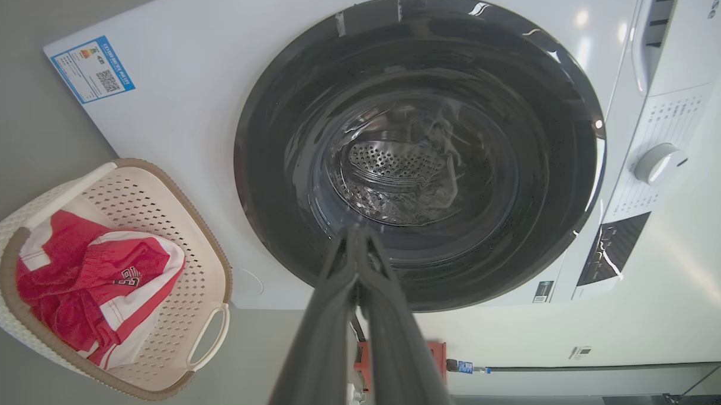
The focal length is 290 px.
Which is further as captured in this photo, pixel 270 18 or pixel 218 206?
pixel 218 206

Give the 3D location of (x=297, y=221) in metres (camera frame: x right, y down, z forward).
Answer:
(-0.106, 0.031, 0.487)

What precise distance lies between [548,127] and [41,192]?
2.257 feet

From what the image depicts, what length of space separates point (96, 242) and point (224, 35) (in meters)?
0.338

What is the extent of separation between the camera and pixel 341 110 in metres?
0.396

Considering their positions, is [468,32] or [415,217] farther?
[415,217]

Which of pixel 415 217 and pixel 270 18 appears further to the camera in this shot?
pixel 415 217

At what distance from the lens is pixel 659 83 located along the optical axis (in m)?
0.333

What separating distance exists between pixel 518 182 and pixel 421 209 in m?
0.160

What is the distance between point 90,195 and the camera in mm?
423

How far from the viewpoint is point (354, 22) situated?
1.004 feet

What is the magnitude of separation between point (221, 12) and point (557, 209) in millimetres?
510

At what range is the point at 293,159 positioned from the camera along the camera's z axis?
1.415 feet

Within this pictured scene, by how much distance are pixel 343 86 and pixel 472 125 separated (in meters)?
0.180

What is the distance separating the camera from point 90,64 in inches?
15.70

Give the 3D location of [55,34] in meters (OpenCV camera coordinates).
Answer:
(-0.439, -0.243, 0.396)

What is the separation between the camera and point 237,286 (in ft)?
2.184

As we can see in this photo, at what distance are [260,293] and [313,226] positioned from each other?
0.958ft

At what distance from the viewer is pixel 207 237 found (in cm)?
50.3

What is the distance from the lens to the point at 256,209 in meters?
0.467

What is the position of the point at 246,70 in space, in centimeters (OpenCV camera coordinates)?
(-14.8, -17.2, 38.0)
